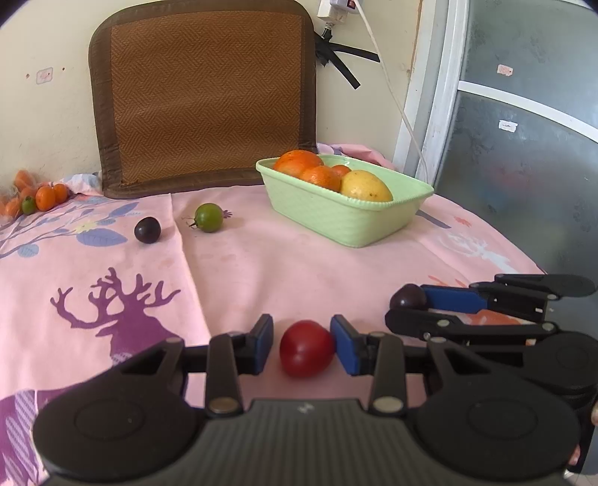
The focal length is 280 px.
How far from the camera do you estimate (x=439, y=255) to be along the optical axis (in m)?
0.278

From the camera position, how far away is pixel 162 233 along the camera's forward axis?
244 millimetres

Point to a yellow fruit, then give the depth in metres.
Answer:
[365, 185], 0.259 metres

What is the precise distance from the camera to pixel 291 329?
13.7cm

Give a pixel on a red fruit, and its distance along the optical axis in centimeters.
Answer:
(306, 347), 12.8 centimeters

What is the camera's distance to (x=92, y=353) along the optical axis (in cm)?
12.4

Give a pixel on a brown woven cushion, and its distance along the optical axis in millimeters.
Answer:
(204, 86), 366 millimeters

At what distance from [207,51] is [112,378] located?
464 mm

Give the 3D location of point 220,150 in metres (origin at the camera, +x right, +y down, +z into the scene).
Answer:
(-0.145, -0.181, 0.435)

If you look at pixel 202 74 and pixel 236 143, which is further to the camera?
pixel 236 143

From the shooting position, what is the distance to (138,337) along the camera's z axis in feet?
0.472

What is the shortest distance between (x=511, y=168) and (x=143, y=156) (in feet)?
2.173

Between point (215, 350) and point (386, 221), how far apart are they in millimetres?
214

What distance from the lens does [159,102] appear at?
0.348m

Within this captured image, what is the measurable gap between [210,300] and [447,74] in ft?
2.060

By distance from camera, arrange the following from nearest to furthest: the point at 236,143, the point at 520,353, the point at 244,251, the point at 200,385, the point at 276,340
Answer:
the point at 520,353 < the point at 200,385 < the point at 276,340 < the point at 244,251 < the point at 236,143

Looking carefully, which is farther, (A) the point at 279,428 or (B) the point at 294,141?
(B) the point at 294,141

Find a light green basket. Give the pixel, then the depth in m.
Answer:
(347,213), 0.238 m

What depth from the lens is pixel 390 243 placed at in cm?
28.5

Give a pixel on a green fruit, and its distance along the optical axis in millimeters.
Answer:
(208,217), 251 millimeters

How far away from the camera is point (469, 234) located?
34.8cm

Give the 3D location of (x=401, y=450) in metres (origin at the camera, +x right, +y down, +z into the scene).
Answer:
(0.020, 0.040, 0.044)

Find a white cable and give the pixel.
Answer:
(392, 90)
